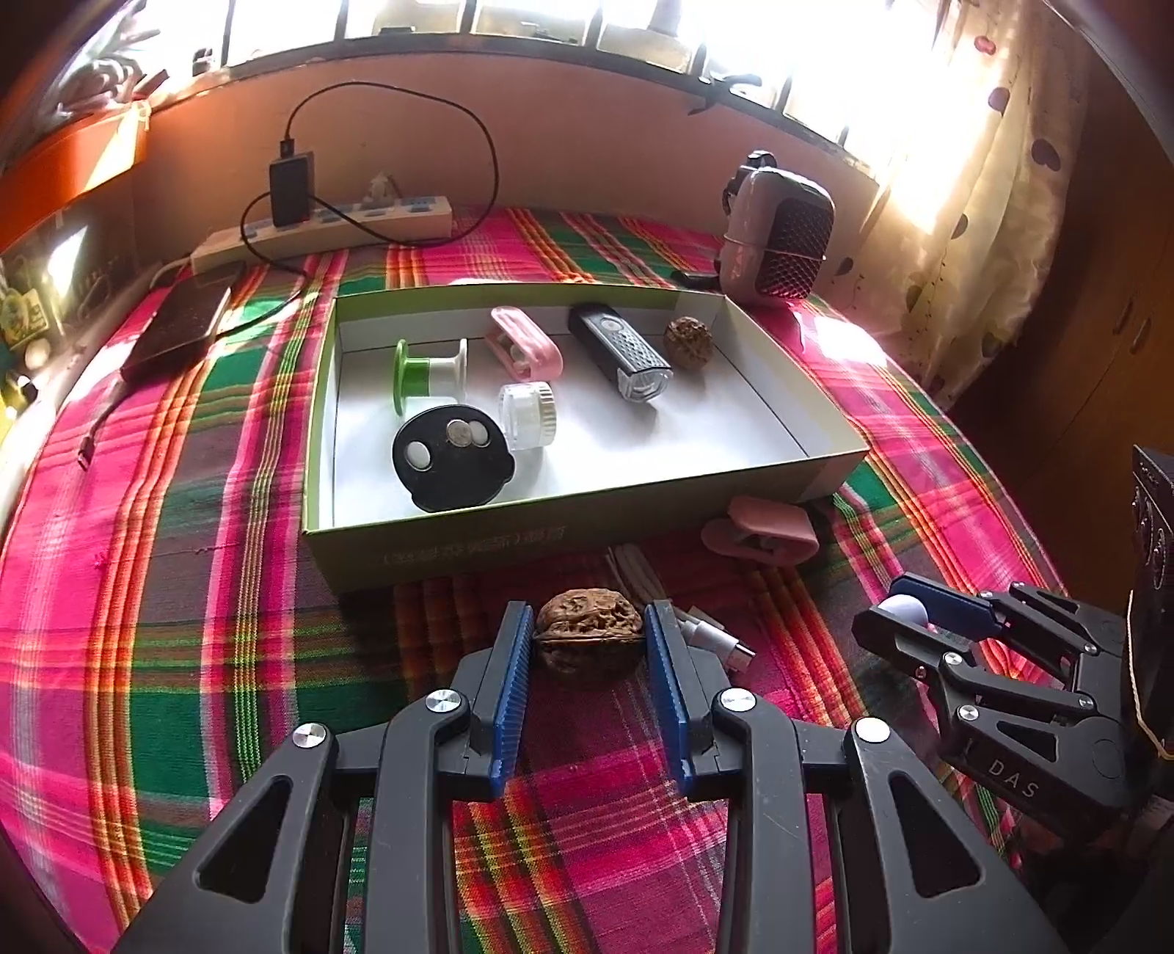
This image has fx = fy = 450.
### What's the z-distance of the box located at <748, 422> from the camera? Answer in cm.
about 24.1 centimeters

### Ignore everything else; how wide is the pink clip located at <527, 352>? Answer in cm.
about 2.5 centimeters

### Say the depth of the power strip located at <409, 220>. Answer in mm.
about 322 millimeters

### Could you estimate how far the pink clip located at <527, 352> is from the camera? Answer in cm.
about 20.3 centimeters

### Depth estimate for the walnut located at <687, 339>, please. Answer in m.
about 0.245 meters

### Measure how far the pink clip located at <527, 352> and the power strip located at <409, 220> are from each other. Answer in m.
about 0.249 meters

